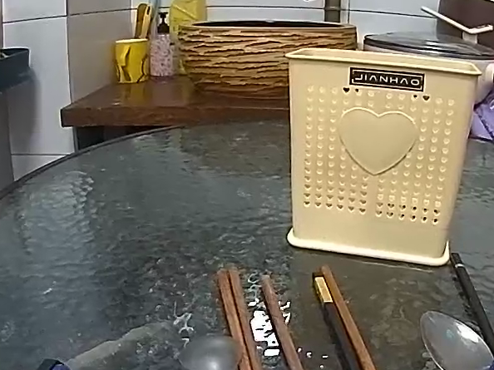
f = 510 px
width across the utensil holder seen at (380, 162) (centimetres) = 12.9
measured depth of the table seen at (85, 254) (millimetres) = 399
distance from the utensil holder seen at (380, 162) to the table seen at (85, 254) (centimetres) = 24.7
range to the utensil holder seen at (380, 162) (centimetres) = 37.1
